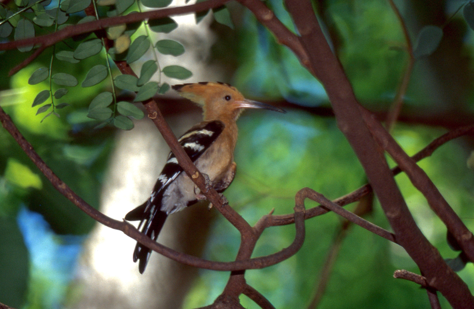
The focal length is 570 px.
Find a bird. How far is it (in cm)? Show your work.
Location: (201, 153)
Opposite edges: (134, 261), (235, 88)
Span in pixels = √((235 − 134)² + (261 − 88)²) = 200 px
Real span ≈ 20.0 cm
Depth = focal length × real span ÷ span in pixels = 570 × 20.0 ÷ 200 = 57.0 cm
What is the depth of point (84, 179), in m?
0.646
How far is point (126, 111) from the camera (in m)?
0.441
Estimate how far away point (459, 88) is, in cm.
66.1
